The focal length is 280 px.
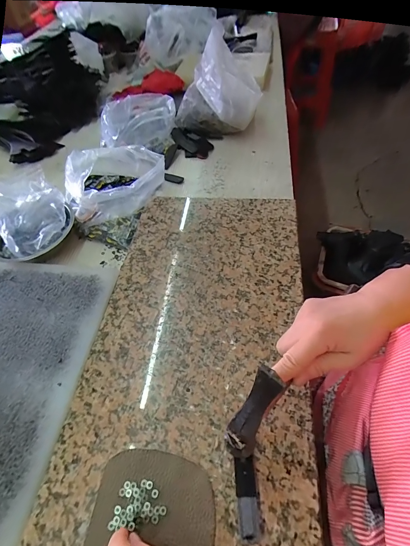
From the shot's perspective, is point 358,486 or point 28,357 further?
point 28,357

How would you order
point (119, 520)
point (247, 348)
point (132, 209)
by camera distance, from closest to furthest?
point (119, 520)
point (247, 348)
point (132, 209)

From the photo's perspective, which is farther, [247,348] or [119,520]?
[247,348]

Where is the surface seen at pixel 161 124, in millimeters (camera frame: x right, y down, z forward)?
(-111, -377, 705)

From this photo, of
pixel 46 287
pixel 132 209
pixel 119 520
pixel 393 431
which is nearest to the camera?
pixel 393 431

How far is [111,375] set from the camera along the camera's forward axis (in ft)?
1.211

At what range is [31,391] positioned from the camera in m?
0.358

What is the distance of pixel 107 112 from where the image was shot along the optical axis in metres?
0.663

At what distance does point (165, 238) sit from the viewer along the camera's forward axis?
507 mm

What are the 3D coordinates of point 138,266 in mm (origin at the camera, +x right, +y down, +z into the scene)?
(-113, -10, 473)

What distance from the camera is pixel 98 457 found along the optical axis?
1.039ft

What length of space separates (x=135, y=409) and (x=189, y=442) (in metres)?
0.078

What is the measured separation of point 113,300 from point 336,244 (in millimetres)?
1194

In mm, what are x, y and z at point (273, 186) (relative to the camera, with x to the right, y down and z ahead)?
(163, -208, 662)

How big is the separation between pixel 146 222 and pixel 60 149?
0.445 metres

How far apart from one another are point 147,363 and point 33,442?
15.4cm

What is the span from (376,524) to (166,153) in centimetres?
75.2

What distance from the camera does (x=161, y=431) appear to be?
325 mm

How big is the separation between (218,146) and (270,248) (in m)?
0.389

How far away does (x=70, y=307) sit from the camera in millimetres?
427

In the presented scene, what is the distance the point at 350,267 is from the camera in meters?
1.249

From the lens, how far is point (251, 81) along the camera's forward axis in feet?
2.156

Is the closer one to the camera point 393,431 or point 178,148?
point 393,431
